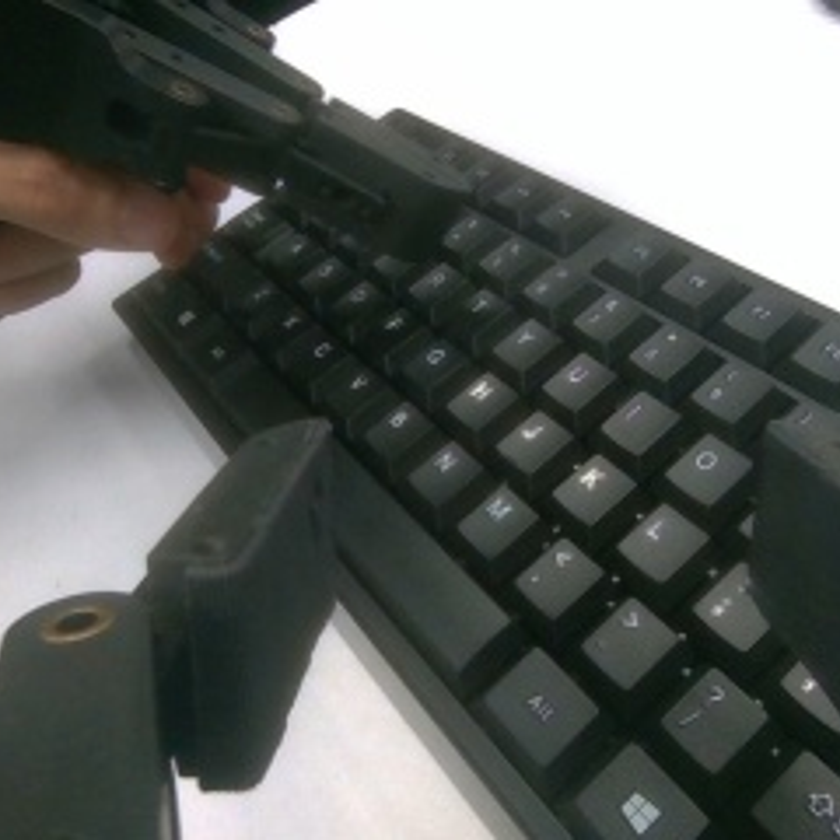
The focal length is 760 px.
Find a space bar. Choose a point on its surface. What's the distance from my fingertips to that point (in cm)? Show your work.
Where the fingertips would meet: pixel (534, 464), depth ≈ 11.2 cm
Space bar: pixel (442, 607), depth ≈ 15.3 cm
Forward = object depth - fingertip depth = 15.3 - 11.2 = 4.1 cm
Right of the fingertips ≈ -1.5 cm
Down from the fingertips ≈ 3.1 cm
Straight-line distance = √(forward² + right² + down²) = √(4.1² + (-1.5)² + 3.1²) = 5.4 cm
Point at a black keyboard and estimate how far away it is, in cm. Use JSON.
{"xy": [551, 376], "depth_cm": 18.7}
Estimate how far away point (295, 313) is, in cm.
22.2
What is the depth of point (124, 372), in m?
0.25
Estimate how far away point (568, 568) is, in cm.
15.0
